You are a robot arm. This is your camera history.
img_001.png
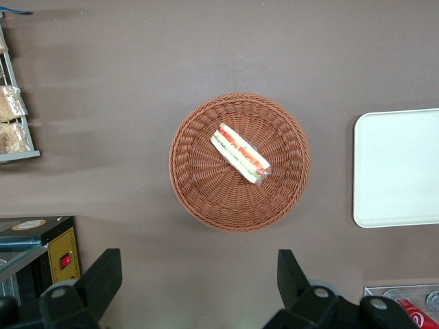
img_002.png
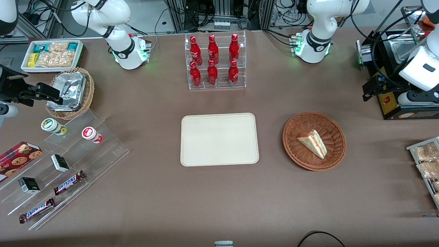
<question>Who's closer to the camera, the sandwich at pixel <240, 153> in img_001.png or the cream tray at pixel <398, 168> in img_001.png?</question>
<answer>sandwich</answer>
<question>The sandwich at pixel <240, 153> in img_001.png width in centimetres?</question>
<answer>5.2</answer>
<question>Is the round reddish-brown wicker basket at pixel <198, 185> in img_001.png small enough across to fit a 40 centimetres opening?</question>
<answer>yes</answer>
